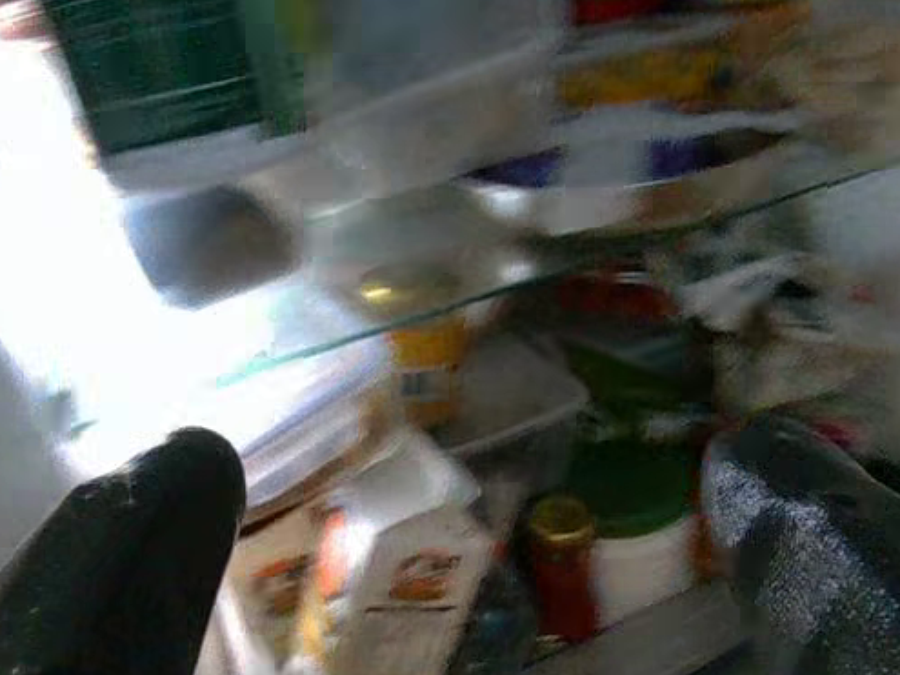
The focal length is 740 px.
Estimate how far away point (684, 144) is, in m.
0.329
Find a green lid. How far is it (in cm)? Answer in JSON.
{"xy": [633, 521], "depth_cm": 45.4}
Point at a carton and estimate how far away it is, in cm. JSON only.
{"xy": [386, 603], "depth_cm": 38.2}
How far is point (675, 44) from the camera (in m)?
0.423
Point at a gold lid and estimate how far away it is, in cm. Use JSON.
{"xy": [562, 517], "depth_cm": 43.7}
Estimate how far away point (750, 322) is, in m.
0.461
